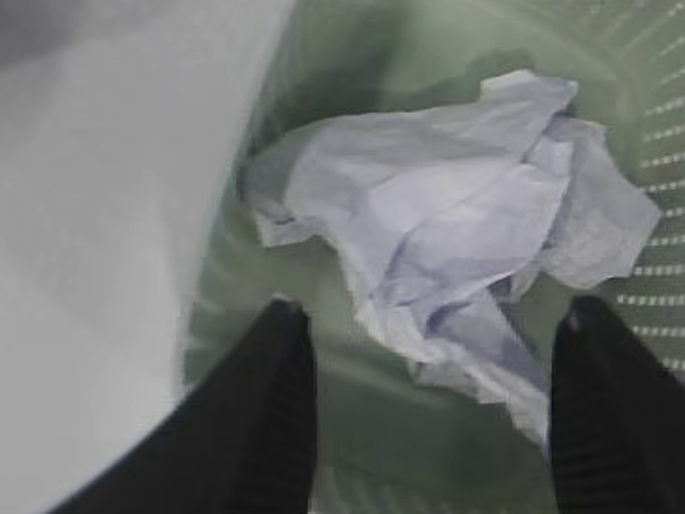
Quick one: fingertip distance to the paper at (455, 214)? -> 148 mm
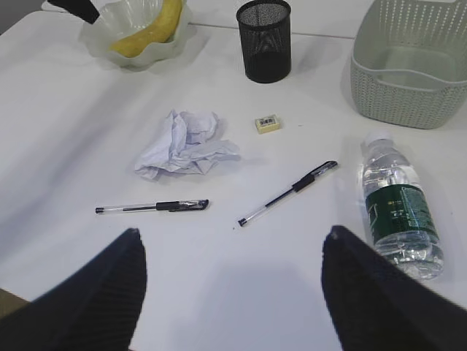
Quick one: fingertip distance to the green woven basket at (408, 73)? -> 381 mm
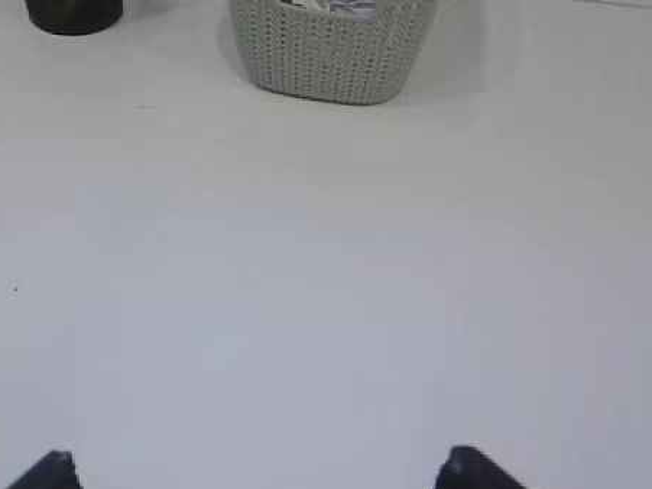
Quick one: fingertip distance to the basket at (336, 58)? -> 435 mm
